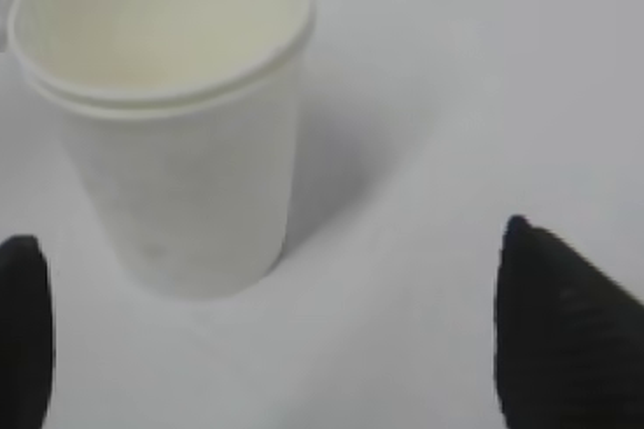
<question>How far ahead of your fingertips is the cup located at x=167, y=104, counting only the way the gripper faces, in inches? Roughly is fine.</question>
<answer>3 inches</answer>
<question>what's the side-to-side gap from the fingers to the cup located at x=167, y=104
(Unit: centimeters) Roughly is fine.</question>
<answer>2 centimeters left</answer>
